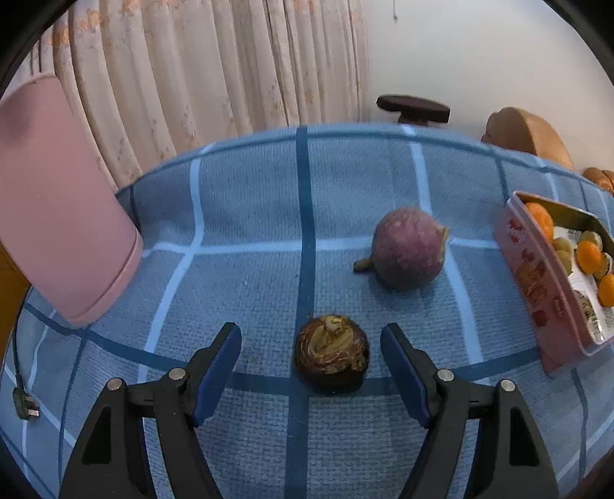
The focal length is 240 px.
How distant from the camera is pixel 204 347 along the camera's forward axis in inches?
5.12

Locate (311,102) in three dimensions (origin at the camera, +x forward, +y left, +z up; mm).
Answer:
(1276, -12, 1054)

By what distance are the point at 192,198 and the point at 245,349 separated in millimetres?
155

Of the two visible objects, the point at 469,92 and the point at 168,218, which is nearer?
the point at 168,218

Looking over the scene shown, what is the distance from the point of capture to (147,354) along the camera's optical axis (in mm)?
126

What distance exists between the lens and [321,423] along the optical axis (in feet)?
0.33

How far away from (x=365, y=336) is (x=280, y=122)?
1251 mm

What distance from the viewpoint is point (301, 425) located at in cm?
9.9

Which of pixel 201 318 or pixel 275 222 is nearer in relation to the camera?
pixel 201 318

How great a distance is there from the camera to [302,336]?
0.380ft

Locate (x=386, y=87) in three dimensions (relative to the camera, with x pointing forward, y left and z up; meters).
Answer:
(1.778, -0.769, 1.762)

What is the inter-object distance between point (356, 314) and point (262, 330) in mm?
58

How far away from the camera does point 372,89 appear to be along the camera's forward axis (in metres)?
1.85

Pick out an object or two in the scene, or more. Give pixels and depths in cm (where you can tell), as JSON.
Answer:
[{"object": "purple passion fruit", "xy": [408, 248], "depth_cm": 11.7}, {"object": "tall pink container", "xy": [57, 200]}, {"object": "dark brown mangosteen", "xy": [330, 353], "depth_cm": 10.4}]

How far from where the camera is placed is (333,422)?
0.10 metres

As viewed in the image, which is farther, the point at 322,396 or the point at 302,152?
the point at 302,152

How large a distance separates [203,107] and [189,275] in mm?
961

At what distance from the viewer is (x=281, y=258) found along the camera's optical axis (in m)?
0.18
